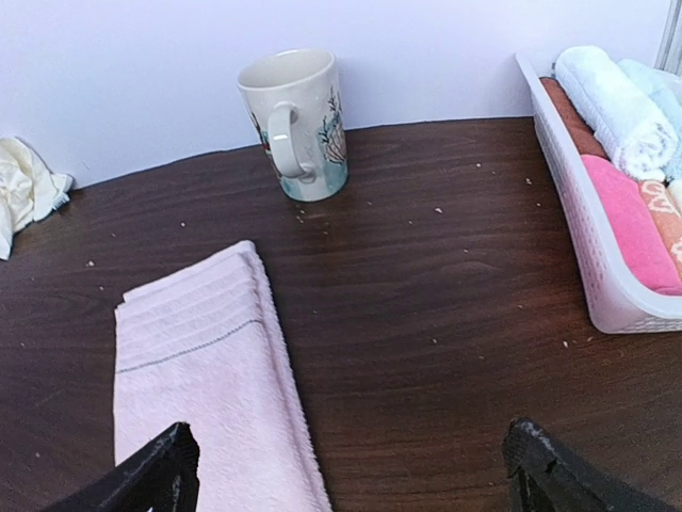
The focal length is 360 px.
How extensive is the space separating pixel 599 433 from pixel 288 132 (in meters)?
0.319

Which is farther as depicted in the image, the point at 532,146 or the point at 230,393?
the point at 532,146

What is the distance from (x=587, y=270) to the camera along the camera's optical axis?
0.239 meters

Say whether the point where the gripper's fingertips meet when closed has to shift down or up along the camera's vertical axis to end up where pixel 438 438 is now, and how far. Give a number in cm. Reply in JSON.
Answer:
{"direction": "down", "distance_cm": 7.0}

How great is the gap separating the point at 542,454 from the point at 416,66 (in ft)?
1.349

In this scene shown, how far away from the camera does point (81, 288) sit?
0.350 m

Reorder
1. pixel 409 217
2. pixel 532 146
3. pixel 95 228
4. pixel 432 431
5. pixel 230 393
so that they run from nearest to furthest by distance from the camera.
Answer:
pixel 432 431, pixel 230 393, pixel 409 217, pixel 532 146, pixel 95 228

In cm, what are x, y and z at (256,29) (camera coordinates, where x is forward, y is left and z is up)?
(34.0, 10.0, 24.9)

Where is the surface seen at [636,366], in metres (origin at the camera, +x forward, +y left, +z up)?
(0.214, -0.232, -0.090)

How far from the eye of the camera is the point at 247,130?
1.461 ft

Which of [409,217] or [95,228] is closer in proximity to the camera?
[409,217]

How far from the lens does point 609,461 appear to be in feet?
0.586

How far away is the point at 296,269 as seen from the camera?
0.323m

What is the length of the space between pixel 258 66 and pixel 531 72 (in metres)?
0.273

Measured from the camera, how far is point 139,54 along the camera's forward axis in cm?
34.6

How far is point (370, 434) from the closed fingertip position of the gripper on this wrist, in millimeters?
152

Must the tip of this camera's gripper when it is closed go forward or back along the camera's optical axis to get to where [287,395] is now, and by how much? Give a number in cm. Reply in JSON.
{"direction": "forward", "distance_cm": 14.8}

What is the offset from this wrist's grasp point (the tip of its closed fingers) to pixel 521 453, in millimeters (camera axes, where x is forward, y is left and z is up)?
(-12, -46, 0)

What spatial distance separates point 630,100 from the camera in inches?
8.74

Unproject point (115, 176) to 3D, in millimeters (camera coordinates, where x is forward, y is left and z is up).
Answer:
(485, 366, 122)

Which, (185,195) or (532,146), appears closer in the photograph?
(532,146)

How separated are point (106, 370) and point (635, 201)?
48.7cm

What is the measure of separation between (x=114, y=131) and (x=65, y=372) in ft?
1.097

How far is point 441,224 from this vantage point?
1.087 ft

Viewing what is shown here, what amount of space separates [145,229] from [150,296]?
0.122m

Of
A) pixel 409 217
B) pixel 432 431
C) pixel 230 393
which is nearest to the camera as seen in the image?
pixel 432 431

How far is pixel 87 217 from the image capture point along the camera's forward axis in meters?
0.434
